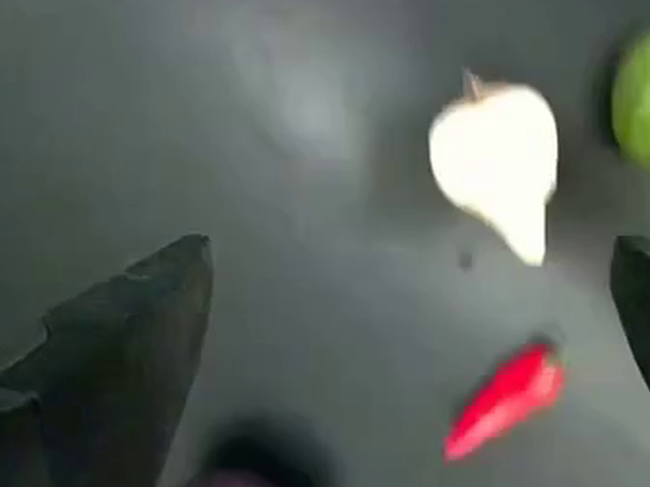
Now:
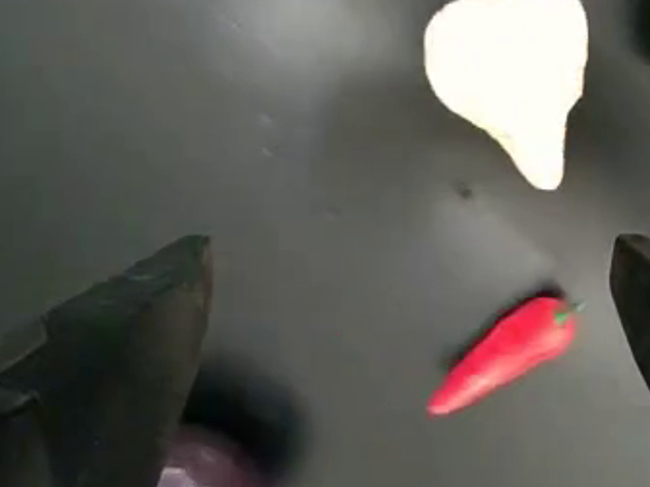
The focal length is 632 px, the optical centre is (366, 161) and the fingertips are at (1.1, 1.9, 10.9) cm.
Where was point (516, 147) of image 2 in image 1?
[505, 229]
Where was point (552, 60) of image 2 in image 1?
[529, 157]
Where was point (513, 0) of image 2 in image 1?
[496, 110]
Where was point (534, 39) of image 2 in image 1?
[514, 141]
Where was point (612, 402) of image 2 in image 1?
[603, 442]
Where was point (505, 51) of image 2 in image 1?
[492, 150]
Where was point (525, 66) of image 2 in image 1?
[508, 162]
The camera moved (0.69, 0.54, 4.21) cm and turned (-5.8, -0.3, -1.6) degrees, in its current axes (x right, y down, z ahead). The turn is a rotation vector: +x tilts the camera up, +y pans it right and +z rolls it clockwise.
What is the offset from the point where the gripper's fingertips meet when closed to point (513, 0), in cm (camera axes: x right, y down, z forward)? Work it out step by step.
Match in image 1: (496, 110)
Lens distortion: small
Corrected for the turn = (496, 110) rotated by (5.8, 0.3, 1.6) degrees = (503, 49)
Shift in y = 49 − 0 = 49 px
Pixels from centre = 49 − 161 = -112 px
Depth = (focal length × move down − pixels from centre × move ahead) / shift = (632 × 0.54 − (-112) × 4.21) / 49 = (341.28 − (-471.52)) / 49 = 812.8 / 49 = 16.6 cm
Right of the camera = (x − centre x) × depth / focal length = (513 − 366) × 16.6 / 632 = 3.9 cm
Down from the camera = (y − centre y) × depth / focal length = (0 − 161) × 16.6 / 632 = -4.2 cm
Offset = (right, down, depth) − fingertips = (3.9, -4.2, 16.6) − (1.1, 1.9, 10.9) = (2.8, -6.1, 5.7) cm
Between the fingers? no
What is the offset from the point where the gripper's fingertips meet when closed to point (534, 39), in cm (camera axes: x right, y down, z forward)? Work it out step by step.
Match in image 1: (514, 141)
Lens distortion: small
Corrected for the turn = (514, 141) rotated by (5.8, 0.3, 1.6) degrees = (520, 81)
Shift in y = 81 − 39 = 42 px
Pixels from centre = 81 − 161 = -80 px
Depth = (focal length × move down − pixels from centre × move ahead) / shift = (632 × 0.54 − (-80) × 4.21) / 42 = (341.28 − (-336.8)) / 42 = 678.08 / 42 = 16.1 cm
Right of the camera = (x − centre x) × depth / focal length = (534 − 366) × 16.1 / 632 = 4.3 cm
Down from the camera = (y − centre y) × depth / focal length = (39 − 161) × 16.1 / 632 = -3.1 cm
Offset = (right, down, depth) − fingertips = (4.3, -3.1, 16.1) − (1.1, 1.9, 10.9) = (3.2, -5.0, 5.2) cm
Between the fingers? no
